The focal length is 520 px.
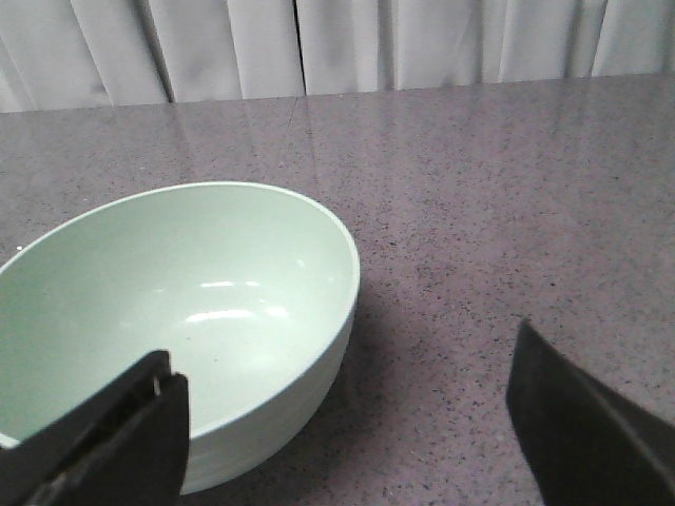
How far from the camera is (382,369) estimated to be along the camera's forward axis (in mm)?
331

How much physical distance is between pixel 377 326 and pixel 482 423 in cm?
9.6

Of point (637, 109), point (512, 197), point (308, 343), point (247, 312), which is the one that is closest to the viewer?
point (308, 343)

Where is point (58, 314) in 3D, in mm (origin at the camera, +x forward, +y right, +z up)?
(310, -163, -44)

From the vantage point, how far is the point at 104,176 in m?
0.579

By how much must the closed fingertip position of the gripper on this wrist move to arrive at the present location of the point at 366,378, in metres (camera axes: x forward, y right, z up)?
(0.209, 0.017, -0.055)

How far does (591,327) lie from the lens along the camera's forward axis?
345 millimetres

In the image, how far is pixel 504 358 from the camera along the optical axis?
1.083 feet

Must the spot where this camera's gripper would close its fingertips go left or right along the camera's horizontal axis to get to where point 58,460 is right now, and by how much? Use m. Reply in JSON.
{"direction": "left", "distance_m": 0.041}

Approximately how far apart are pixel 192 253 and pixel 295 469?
0.518 ft

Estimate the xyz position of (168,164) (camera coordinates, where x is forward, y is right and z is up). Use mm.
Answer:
(591, -188, 86)

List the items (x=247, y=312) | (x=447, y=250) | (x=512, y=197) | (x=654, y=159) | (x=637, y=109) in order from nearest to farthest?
(x=247, y=312), (x=447, y=250), (x=512, y=197), (x=654, y=159), (x=637, y=109)

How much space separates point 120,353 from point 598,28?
0.670m

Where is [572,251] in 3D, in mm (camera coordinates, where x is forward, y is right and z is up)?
(410, 187, -8)

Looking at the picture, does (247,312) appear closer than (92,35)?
Yes

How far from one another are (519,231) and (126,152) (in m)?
0.459

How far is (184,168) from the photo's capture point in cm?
58.3

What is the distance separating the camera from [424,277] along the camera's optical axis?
0.399 meters

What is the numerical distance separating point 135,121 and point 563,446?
713 mm

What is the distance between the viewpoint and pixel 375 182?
52.2 cm

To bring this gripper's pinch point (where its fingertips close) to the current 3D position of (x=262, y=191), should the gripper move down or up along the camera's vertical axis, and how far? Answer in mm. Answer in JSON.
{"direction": "up", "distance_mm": 63}

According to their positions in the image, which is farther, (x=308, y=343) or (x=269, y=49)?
(x=269, y=49)

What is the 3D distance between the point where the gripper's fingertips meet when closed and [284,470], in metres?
0.191

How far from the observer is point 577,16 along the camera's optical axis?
0.656 meters

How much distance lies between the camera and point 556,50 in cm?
67.8

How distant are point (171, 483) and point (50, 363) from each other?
0.227m

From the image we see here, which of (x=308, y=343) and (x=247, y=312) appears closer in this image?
(x=308, y=343)
